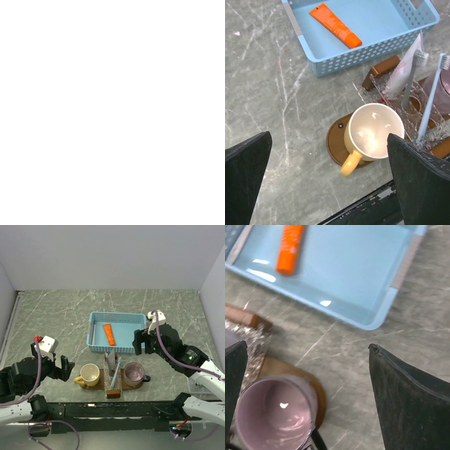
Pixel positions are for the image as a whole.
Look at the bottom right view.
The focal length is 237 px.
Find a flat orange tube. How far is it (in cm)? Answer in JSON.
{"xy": [294, 234], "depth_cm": 38.8}
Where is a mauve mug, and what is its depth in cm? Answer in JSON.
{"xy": [276, 414], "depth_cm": 33.3}
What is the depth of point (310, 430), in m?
0.251
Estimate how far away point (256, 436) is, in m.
0.277
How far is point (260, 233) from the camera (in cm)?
42.1
